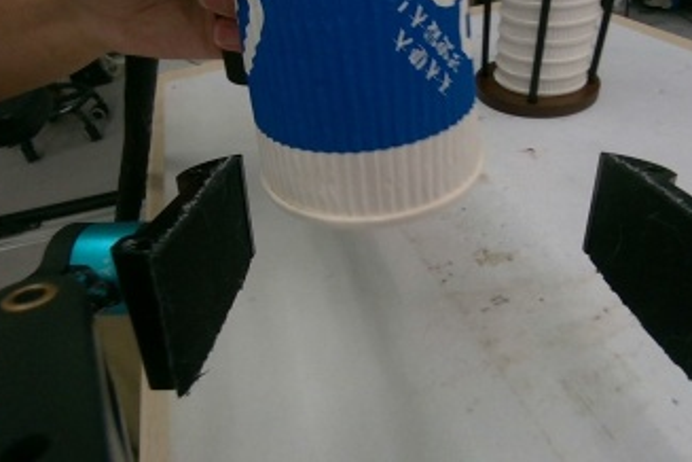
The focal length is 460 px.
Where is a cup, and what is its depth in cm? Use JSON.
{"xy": [365, 81], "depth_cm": 10.8}
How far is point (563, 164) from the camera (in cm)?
32.2
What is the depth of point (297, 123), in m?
0.119
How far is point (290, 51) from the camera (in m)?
0.108
